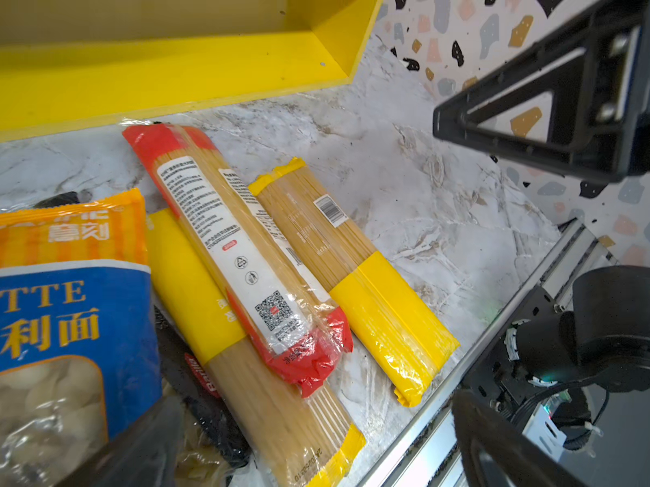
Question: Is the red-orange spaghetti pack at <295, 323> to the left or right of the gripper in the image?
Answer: left

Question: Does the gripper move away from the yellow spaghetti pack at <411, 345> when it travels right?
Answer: no

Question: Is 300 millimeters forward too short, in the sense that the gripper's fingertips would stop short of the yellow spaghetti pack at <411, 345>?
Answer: no

